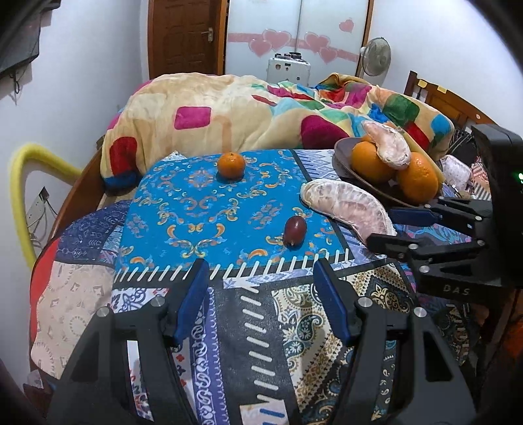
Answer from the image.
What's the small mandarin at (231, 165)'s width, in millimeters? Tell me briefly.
The small mandarin at (231, 165) is approximately 34 mm in width.
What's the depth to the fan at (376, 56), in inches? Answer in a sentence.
Measured from the camera, the fan at (376, 56) is 44.9 in away.
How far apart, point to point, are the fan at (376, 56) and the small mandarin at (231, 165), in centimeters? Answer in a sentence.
A string stretched from the fan at (376, 56) to the small mandarin at (231, 165) would measure 189.4 cm.
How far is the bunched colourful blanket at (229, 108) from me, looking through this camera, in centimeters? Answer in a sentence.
Seen from the camera, the bunched colourful blanket at (229, 108) lies at a depth of 46.3 cm.
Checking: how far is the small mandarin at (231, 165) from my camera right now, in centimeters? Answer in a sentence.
The small mandarin at (231, 165) has a depth from the camera of 22.2 cm.
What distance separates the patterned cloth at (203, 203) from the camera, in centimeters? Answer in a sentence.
The range from the camera to the patterned cloth at (203, 203) is 20.1 cm.
